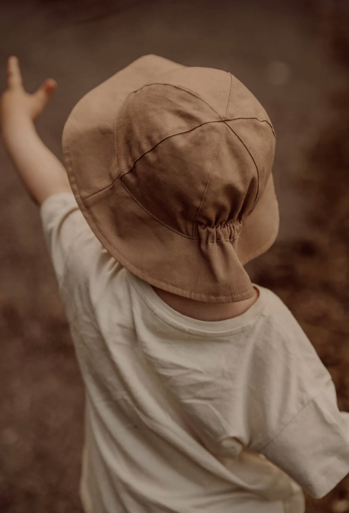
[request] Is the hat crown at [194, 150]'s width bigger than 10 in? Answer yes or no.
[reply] No
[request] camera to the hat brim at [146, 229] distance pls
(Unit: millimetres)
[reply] Approx. 877 mm
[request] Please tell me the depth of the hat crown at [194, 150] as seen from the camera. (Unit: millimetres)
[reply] Approx. 811 mm
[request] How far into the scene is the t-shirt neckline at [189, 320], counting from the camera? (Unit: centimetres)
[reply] Approx. 89.5 cm
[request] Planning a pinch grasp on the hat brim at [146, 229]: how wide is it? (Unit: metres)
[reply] Approx. 0.264 m
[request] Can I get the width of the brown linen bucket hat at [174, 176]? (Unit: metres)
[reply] Approx. 0.260 m
